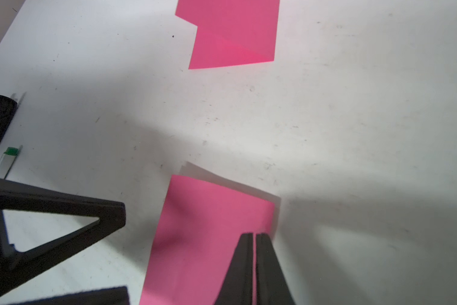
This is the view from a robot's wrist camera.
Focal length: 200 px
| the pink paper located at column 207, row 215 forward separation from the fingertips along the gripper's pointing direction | 2.7 cm |
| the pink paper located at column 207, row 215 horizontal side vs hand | left |
